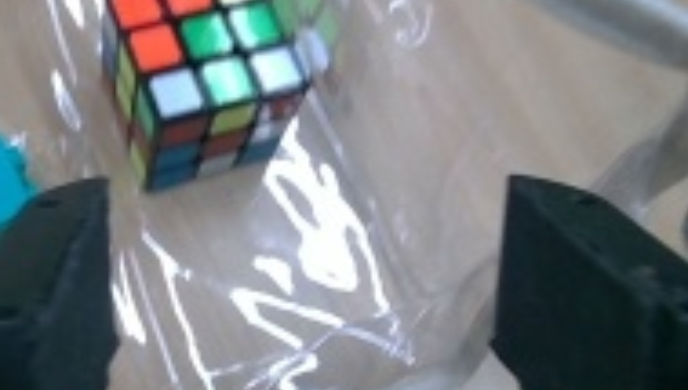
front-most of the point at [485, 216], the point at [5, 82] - the point at [5, 82]
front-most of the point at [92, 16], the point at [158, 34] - the point at [158, 34]
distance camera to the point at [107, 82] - 29.5 cm
